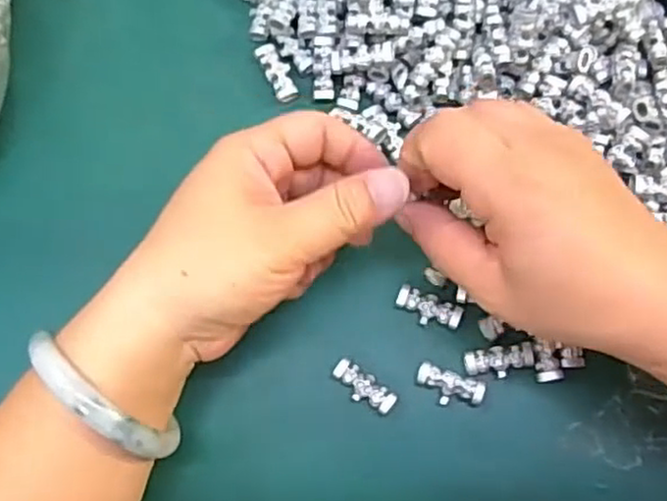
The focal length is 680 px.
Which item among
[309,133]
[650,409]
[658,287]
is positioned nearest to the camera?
[658,287]

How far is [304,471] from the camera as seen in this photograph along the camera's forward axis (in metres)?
0.30

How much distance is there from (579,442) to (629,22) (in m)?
0.19

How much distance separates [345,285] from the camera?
310 mm

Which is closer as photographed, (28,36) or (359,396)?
(359,396)

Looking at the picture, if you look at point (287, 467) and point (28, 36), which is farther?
point (28, 36)

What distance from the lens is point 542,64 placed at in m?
0.32

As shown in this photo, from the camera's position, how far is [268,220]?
0.782ft

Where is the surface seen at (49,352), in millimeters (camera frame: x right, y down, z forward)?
(-101, 36, 242)

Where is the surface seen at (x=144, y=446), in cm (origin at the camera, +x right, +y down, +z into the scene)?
(-6.7, 7.0, 24.2)

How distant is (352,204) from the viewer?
248 millimetres

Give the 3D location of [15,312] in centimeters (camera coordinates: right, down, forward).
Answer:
(-15.3, 3.0, 32.6)

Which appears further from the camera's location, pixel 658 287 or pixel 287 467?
pixel 287 467

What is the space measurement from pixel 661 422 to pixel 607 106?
14.2 cm

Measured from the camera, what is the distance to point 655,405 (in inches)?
11.86

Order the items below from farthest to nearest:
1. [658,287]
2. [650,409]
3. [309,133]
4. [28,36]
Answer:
[28,36], [650,409], [309,133], [658,287]

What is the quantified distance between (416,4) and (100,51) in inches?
6.35

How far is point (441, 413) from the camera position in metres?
0.30

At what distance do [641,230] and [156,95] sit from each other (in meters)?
0.23

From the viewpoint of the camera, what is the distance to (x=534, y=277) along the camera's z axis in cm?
23.5

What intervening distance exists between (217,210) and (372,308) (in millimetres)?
98

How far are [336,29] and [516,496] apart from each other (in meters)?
0.23

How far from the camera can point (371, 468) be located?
0.30m
